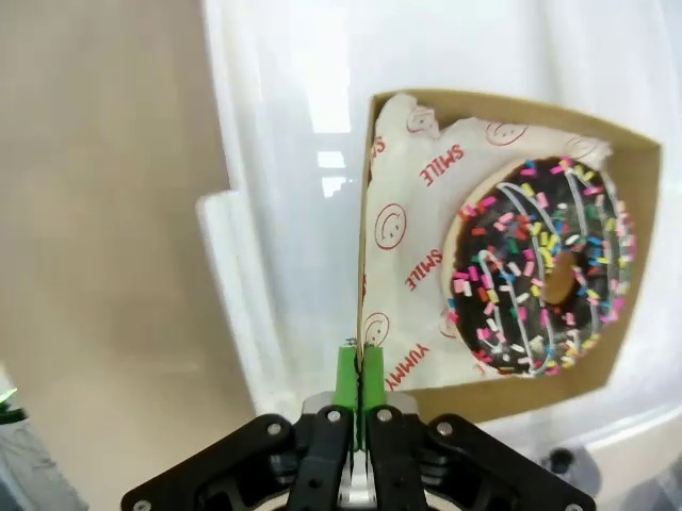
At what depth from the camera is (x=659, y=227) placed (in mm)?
167

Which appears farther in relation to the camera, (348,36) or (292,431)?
(348,36)

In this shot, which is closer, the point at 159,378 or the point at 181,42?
the point at 181,42

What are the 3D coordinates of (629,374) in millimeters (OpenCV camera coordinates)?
(181, 70, 193)

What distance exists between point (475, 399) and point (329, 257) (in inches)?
3.79

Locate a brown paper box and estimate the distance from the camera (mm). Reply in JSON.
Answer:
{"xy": [512, 112], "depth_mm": 132}

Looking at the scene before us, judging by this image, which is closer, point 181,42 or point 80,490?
point 181,42

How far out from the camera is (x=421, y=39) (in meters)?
0.146

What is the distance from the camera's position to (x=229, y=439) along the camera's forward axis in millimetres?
89

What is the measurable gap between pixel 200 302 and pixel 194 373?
1.81 inches

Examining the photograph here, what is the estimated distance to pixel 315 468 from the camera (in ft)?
0.261

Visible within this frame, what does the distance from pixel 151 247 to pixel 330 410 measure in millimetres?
133

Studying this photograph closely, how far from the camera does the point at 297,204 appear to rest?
169 mm

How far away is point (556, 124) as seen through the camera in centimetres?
13.5

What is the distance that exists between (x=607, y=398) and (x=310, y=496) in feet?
0.709

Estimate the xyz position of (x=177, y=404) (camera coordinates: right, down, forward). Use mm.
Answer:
(-104, 86, 211)

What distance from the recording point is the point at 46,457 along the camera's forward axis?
0.240 m

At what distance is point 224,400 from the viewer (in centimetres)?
20.8
